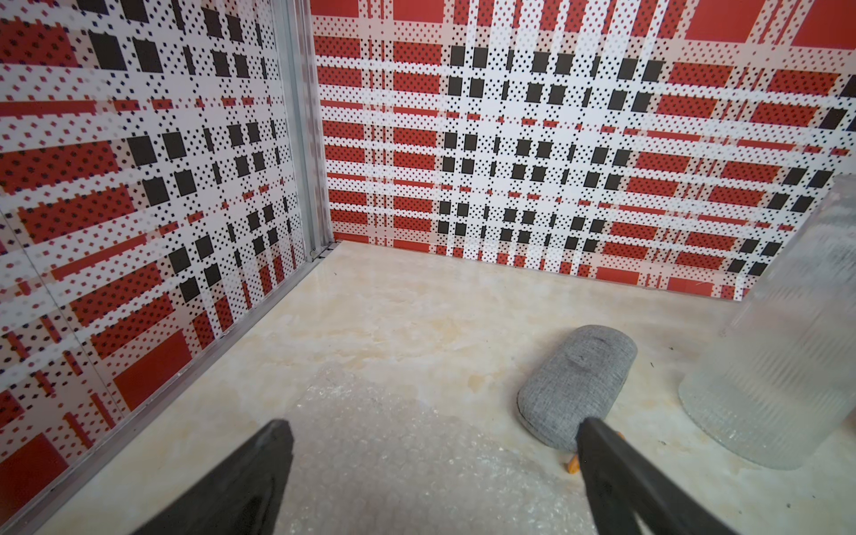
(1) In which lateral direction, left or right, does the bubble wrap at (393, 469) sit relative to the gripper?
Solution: left
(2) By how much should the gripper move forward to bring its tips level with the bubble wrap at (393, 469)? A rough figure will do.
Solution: 7cm
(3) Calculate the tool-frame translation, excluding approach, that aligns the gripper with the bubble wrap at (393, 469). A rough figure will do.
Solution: left: 3cm, down: 13cm
